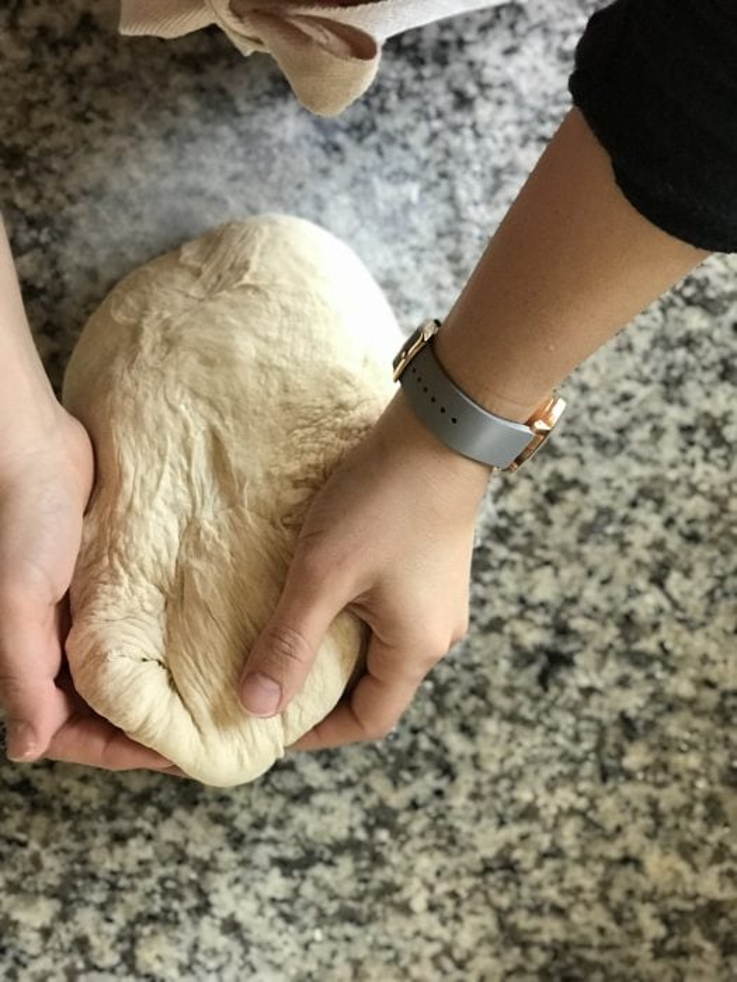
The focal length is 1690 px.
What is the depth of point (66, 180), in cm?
85.1
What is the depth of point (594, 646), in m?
0.842
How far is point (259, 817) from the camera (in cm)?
82.1
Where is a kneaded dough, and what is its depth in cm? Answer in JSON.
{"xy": [215, 477], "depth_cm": 74.4}
